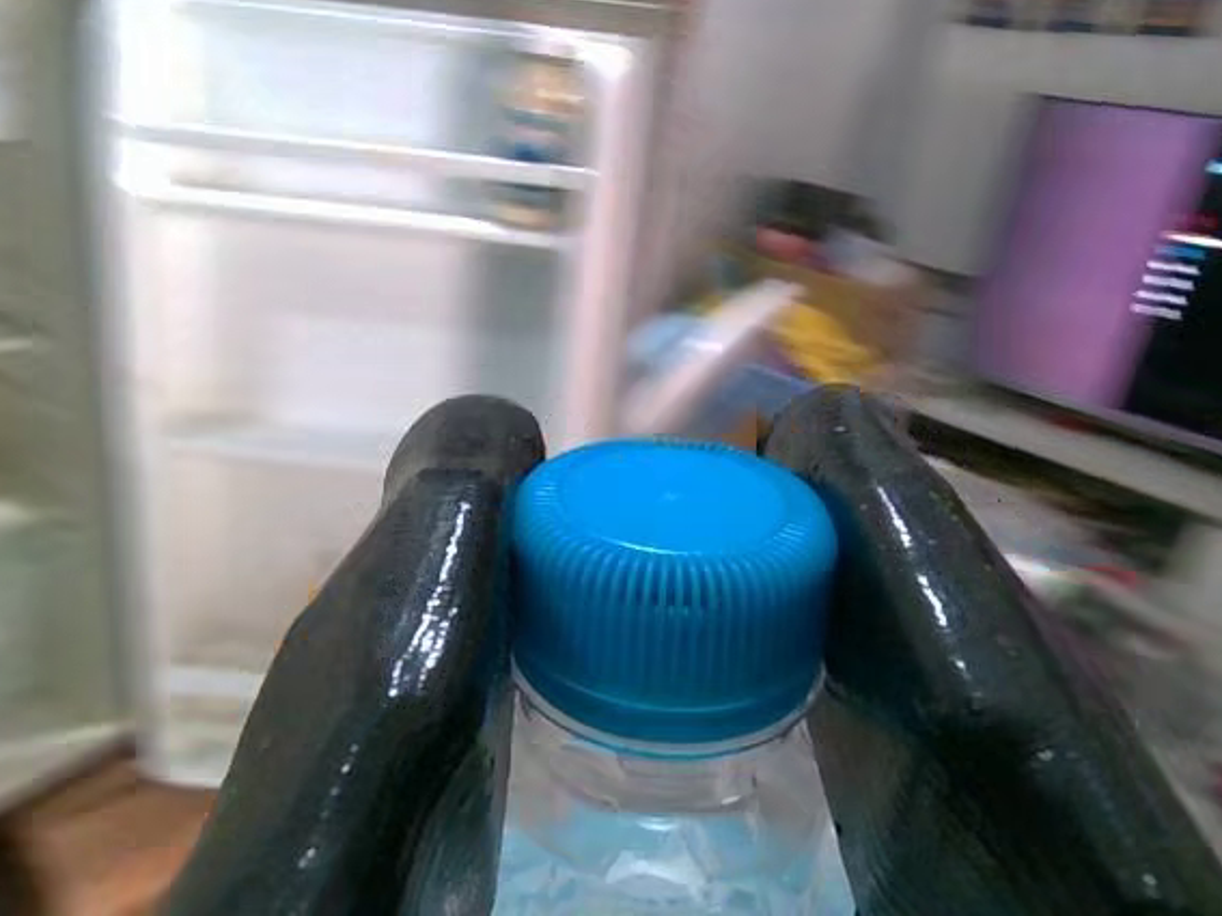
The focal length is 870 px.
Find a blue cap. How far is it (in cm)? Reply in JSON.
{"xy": [673, 580], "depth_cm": 6.7}
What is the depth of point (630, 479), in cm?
7.8
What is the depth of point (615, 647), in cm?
6.9
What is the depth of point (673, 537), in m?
0.070
